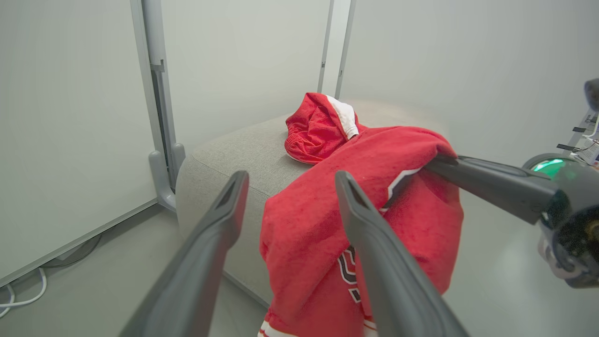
### Find the depth of the surface at [420, 213]. Answer in centimetres. Roughly is fine.
15 cm.

### Which is nearer to the camera, would you say: the surface at [55, 113] or the surface at [130, 182]?
The surface at [55, 113].

### what depth is the surface at [416, 178] at
Answer in centimetres. Roughly is fine.
16 cm.

### Check: the surface at [224, 309] nearer than 26 cm to camera? True or false?
False.

### Of the surface at [219, 212] and the surface at [165, 23], which is a longer way from the camera?
The surface at [165, 23].

### Measure how far the surface at [224, 309] and the surface at [420, 213] are from each other. Answer in centimetres. Roughly is fine.
56 cm.

### what's the real distance the surface at [165, 23] to the surface at [219, 212]
Answer in centimetres. Roughly is fine.
74 cm.

